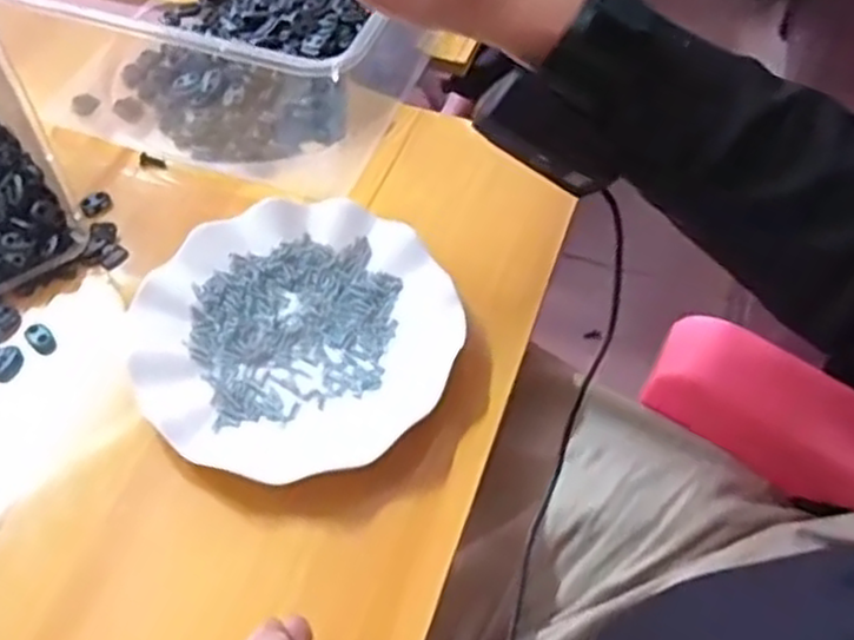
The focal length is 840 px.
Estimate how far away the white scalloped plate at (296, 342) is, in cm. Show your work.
Edge pixels: (127, 340), (466, 340)
Physical size ≈ 19.8 cm
Size in the image = 466 - 127 = 339 px
Depth = focal length × physical size / size in the image = 840 × 19.8 / 339 = 49.1 cm
